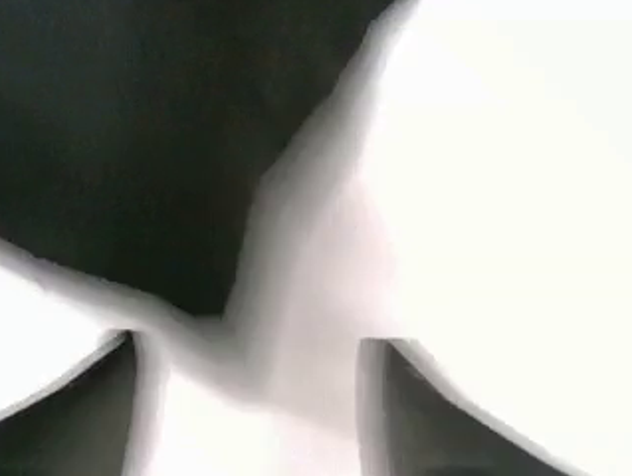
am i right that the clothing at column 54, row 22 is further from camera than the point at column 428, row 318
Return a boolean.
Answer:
False
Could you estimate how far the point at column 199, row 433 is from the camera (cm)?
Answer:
About 24.1 cm.
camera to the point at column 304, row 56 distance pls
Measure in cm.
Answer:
About 19.3 cm.
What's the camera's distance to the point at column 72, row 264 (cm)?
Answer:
About 21.8 cm.
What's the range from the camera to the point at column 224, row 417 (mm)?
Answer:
About 238 mm.
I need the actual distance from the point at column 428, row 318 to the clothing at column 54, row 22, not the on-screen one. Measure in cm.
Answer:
About 12.6 cm.
